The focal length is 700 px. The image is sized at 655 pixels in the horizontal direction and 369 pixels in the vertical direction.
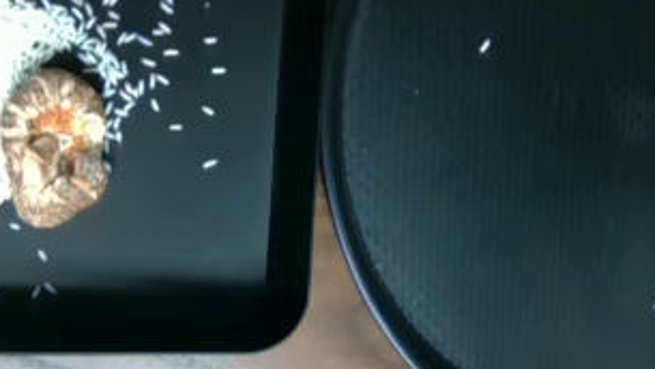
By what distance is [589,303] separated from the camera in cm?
38.3

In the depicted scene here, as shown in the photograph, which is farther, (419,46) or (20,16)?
(419,46)

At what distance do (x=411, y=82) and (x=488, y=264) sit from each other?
102mm

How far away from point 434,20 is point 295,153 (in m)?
0.095

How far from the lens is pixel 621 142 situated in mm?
380

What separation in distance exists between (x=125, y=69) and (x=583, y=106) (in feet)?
0.757

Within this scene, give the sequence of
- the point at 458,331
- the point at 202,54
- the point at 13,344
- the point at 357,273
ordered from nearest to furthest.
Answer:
1. the point at 13,344
2. the point at 202,54
3. the point at 357,273
4. the point at 458,331

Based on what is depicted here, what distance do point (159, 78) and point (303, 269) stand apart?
107 millimetres

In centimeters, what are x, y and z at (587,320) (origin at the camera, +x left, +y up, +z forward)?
(-13.8, -7.3, 38.4)

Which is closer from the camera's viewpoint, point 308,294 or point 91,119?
point 91,119

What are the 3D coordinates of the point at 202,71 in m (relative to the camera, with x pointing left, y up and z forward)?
(0.057, 0.051, 0.312)

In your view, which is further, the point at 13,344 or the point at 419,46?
the point at 419,46

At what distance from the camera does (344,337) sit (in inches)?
13.61

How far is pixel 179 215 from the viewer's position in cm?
31.5

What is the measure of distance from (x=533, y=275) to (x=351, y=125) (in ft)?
0.418

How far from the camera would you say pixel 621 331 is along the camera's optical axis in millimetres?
390

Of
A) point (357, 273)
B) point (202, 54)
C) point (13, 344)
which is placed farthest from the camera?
point (357, 273)

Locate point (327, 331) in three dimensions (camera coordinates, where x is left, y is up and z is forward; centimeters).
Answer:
(0.1, -7.2, 34.3)

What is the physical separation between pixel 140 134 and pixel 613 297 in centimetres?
26.3

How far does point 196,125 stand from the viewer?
1.029 ft

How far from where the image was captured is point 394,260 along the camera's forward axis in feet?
1.139

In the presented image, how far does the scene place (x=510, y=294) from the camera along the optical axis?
14.51 inches

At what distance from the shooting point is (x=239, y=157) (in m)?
0.321
